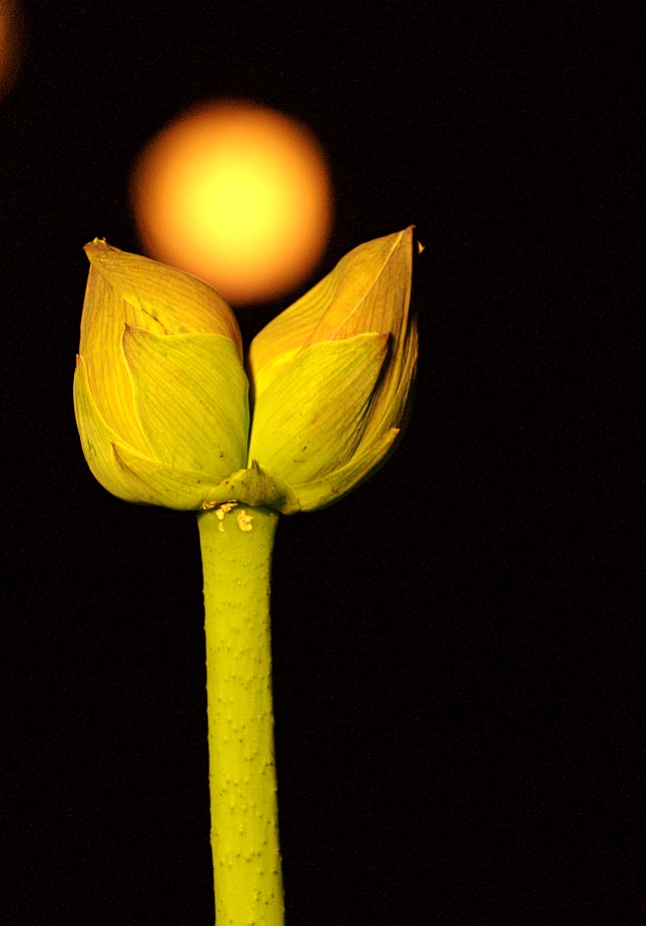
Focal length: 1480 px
[request] Where along the depth axis is the lotus bud at (336,374), counting from the camera in mm? Use a full sentence.
[reply] Along the camera's viewing axis, the lotus bud at (336,374) is 272 mm out.
[request] What distance separates the lotus bud at (336,374) from the yellow flower bud at (203,382) in mm? Use a full sentence.
[reply] The 3D distance between the lotus bud at (336,374) and the yellow flower bud at (203,382) comes to 24 mm.
[request] Work out how far the green sepal at (317,408) is from the camera's viewpoint. In mm, please. Use a full sentence.
[reply] The camera depth at the green sepal at (317,408) is 274 mm.
[request] How much distance separates the camera from the yellow flower bud at (203,382) in mm? Use a full sentence.
[reply] The depth of the yellow flower bud at (203,382) is 273 mm.
[request] What's the camera depth reading for the surface at (260,548) in mm? Use a full sentence.
[reply] Seen from the camera, the surface at (260,548) lies at a depth of 288 mm.
[request] Would the surface at (333,485) be more than 140 mm from the camera in this shot?
[reply] yes
[request] Work out how far the surface at (247,662) is from the camera's viewpoint. In mm, please. Use a full sentence.
[reply] Seen from the camera, the surface at (247,662) lies at a depth of 286 mm.
